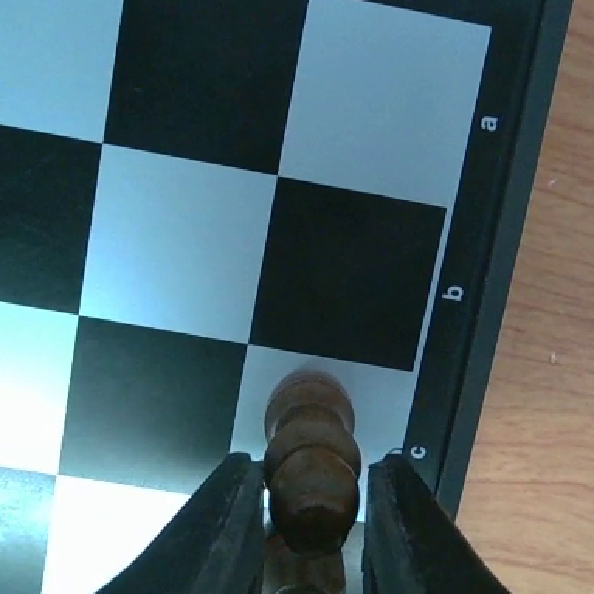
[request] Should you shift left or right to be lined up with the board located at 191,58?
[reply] left
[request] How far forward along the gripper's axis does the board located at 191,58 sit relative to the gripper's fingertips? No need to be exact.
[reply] 4 cm
